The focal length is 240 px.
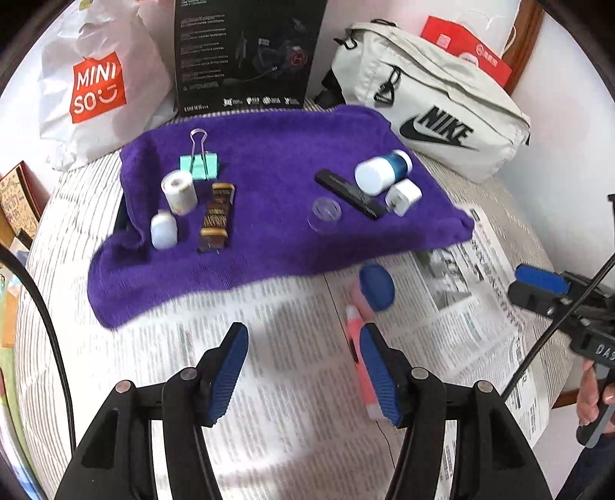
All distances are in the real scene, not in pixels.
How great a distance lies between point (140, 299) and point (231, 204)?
0.117 meters

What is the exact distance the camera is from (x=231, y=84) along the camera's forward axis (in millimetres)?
268

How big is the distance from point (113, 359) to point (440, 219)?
0.315 m

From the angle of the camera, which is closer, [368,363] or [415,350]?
[368,363]

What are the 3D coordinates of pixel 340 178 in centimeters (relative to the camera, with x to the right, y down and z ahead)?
(3.9, -9.4, 23.4)

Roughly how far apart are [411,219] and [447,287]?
0.084 m

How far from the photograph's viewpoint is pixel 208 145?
245 mm

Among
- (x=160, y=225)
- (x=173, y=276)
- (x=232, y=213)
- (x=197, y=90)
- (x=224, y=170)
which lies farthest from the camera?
(x=197, y=90)

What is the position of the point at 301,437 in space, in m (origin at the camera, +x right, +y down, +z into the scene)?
(-0.002, 0.114, 0.129)

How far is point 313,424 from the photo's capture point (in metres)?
0.135

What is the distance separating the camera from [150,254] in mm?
170

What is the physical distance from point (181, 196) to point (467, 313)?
0.972ft

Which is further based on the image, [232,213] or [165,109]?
[165,109]

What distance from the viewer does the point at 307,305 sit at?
0.181 metres

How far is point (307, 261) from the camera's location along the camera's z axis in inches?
6.87

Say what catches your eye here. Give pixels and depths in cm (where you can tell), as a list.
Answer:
- newspaper [292, 385]: 14.9 cm
- clear cup [325, 214]
- towel [277, 239]

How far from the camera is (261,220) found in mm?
205

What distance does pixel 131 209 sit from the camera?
163 mm
